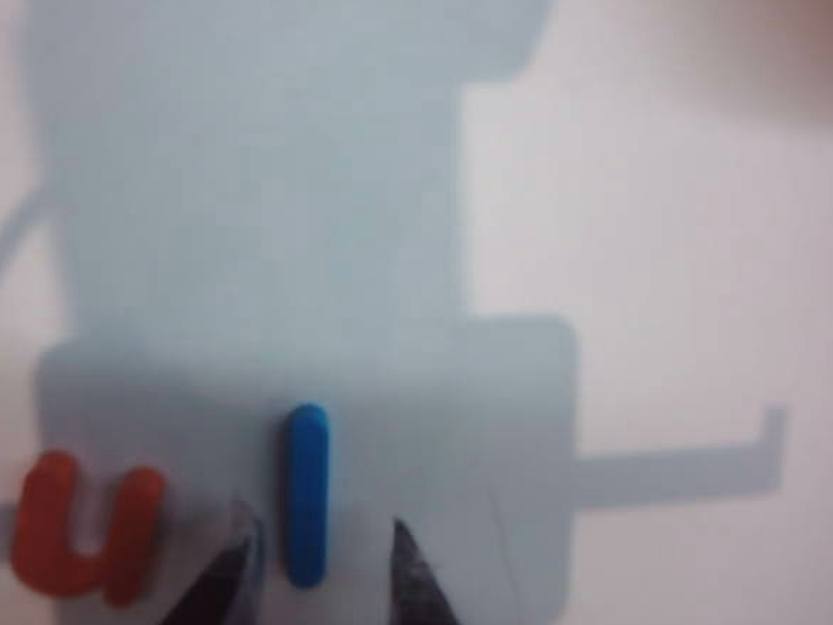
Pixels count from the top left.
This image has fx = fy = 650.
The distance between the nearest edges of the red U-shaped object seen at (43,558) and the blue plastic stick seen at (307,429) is 2.0 centimeters.
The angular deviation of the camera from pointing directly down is 16 degrees.
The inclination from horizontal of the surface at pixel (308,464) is 6 degrees.
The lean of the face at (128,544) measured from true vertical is 79 degrees.
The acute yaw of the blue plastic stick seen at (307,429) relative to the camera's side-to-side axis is 88 degrees.
